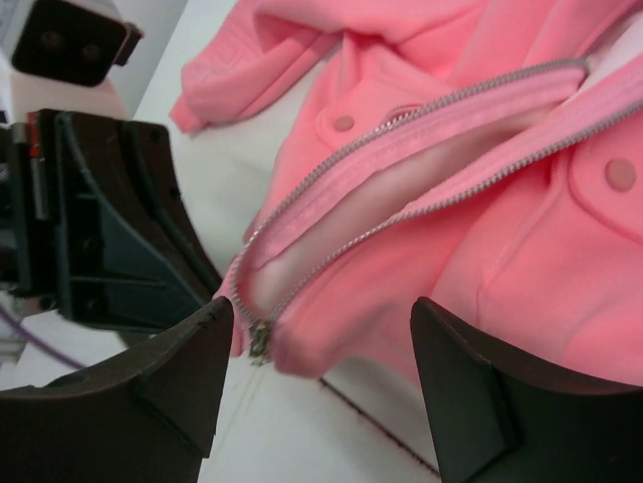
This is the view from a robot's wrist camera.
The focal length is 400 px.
The lateral offset of the pale zipper teeth at <259, 326> from the gripper fingertips is 2.6 cm left.
